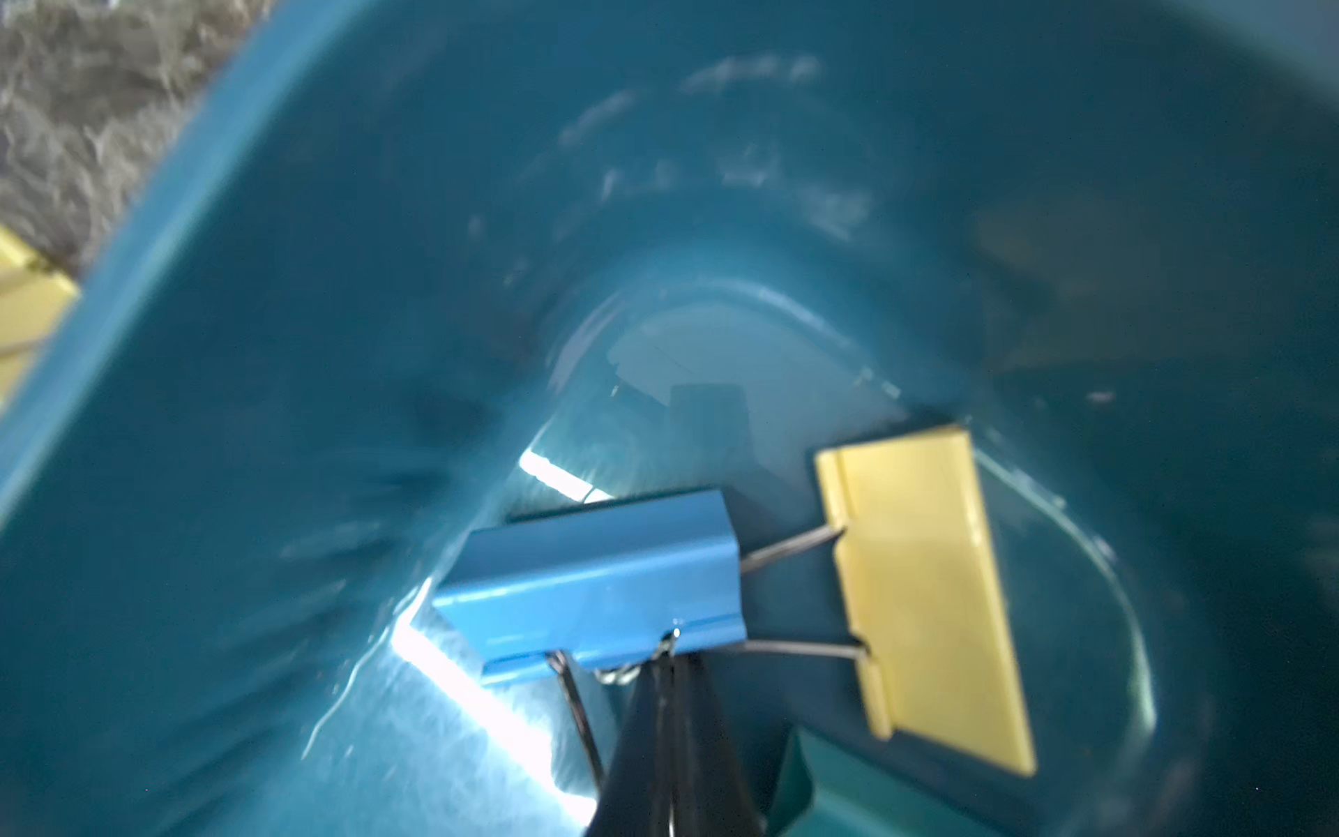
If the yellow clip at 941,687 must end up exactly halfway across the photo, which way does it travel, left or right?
Left
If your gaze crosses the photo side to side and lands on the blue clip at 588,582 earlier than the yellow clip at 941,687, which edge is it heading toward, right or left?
Right
